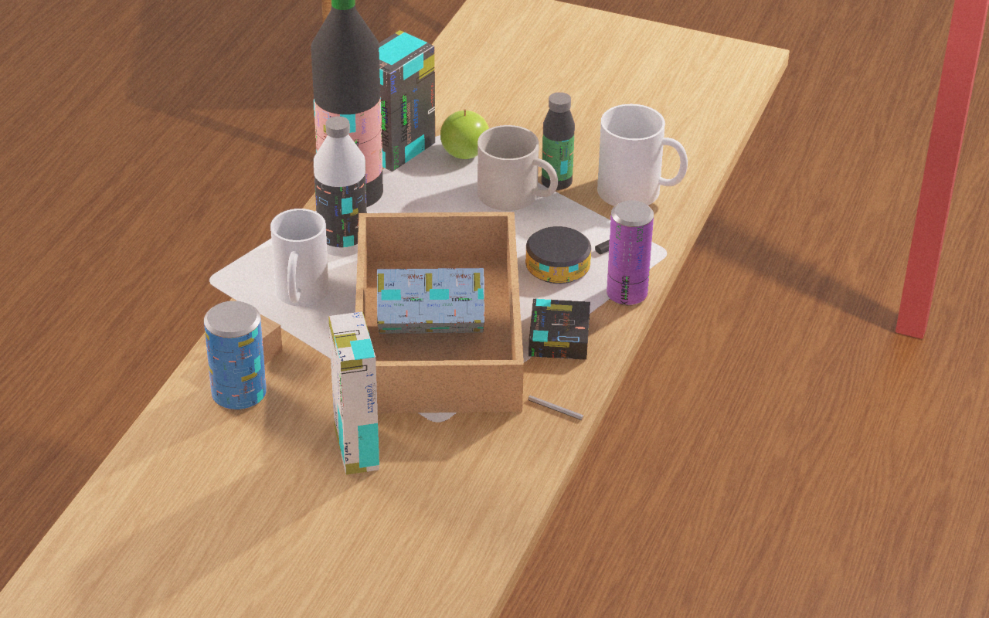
Using depth, how far is the surface at (429, 222) from the can located at (558, 255)? Answer: 0.17 metres
Could you estimate how far the can located at (558, 255) is from the camera? Answer: 2.61 metres
Camera distance of the box located at (559, 329)? Answer: 2.51 metres
Tell me if the surface at (429, 222) is nearer to the camera than 1.1 metres. (yes/no) Answer: No
